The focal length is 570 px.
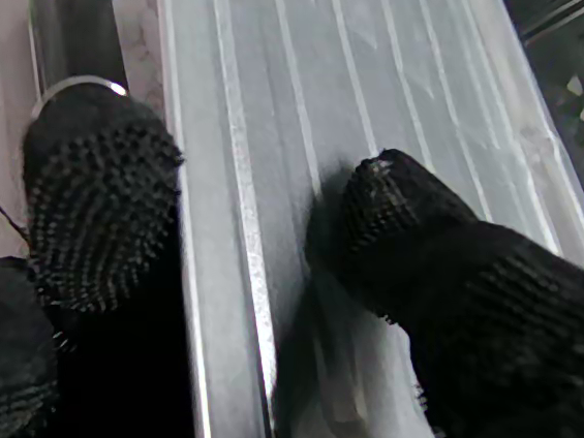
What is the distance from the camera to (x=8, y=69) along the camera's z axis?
0.160 meters

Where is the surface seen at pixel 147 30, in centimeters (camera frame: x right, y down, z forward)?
(-5.3, -6.9, 20.3)

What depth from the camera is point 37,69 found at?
163mm

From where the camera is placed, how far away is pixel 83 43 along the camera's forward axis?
15.3 cm

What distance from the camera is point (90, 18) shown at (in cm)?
15.5

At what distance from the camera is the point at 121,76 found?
15.7 centimetres

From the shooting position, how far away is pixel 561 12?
352 mm

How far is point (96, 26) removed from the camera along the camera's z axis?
15.6cm

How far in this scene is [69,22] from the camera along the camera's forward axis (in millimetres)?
153

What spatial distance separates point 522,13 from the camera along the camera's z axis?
351mm
